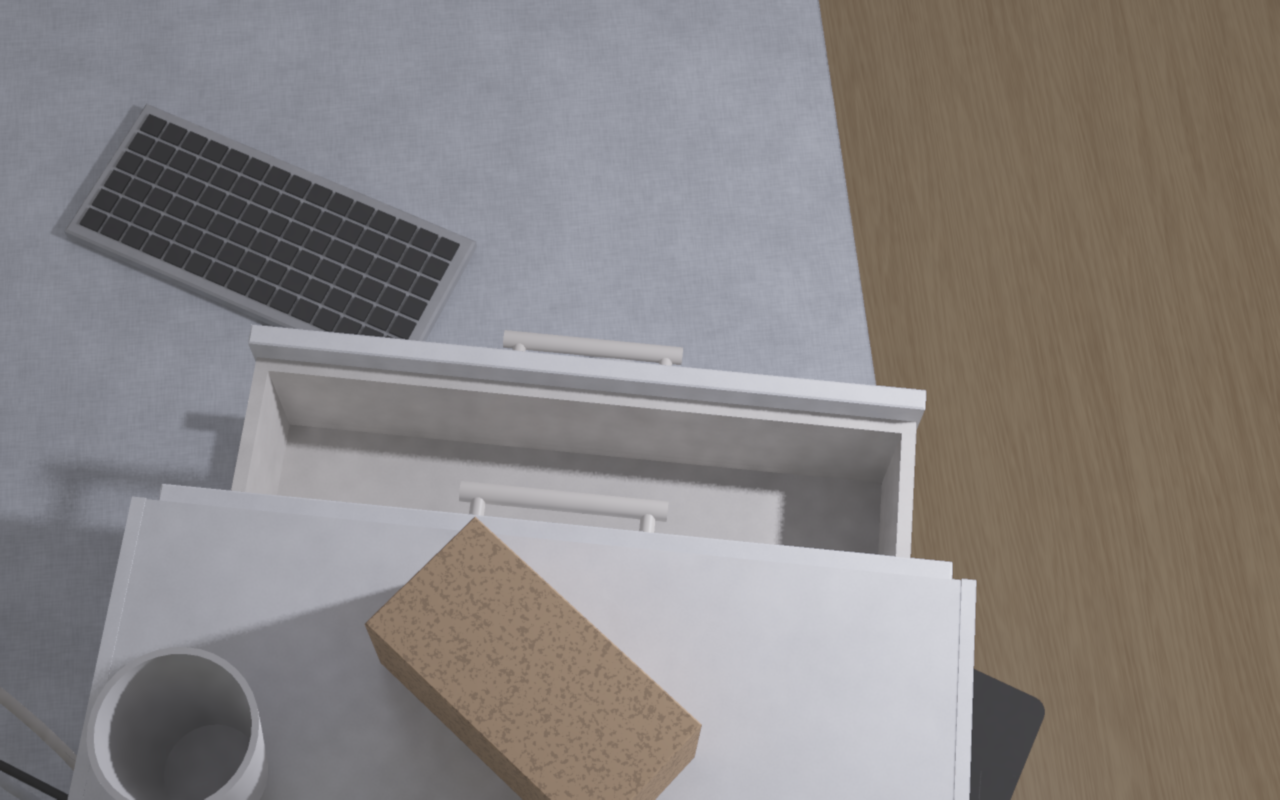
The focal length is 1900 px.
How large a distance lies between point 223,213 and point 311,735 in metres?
0.721

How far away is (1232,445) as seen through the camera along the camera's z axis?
2427 millimetres

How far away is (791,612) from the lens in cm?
92.1

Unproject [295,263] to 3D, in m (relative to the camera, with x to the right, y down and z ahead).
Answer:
(-0.272, -0.108, 1.503)

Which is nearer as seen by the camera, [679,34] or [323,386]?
[323,386]

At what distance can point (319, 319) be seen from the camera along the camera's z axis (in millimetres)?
1485

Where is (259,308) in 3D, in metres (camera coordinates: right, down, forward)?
(-0.298, -0.072, 1.490)

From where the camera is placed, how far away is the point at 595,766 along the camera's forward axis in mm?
821

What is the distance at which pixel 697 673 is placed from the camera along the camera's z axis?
90.9 cm

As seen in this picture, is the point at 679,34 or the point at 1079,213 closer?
the point at 679,34

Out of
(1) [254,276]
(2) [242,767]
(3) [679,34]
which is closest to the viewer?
(2) [242,767]

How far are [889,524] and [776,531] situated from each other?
80 mm

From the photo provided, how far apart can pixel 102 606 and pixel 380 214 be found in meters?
0.373

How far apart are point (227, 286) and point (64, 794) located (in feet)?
1.431

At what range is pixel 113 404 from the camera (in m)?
1.472

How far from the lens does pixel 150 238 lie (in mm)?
1508

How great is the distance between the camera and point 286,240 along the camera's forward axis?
151.4 centimetres
